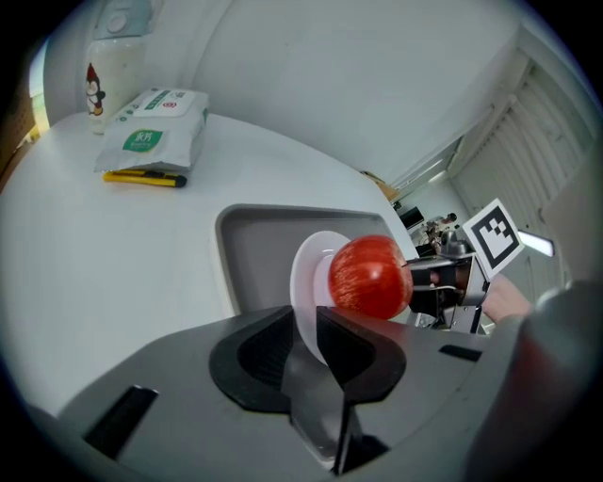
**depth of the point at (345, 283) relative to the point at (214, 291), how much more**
By about 2.4cm.

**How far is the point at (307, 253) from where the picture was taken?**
Around 14.2cm.

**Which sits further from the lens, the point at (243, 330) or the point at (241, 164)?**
The point at (241, 164) is the farther one.

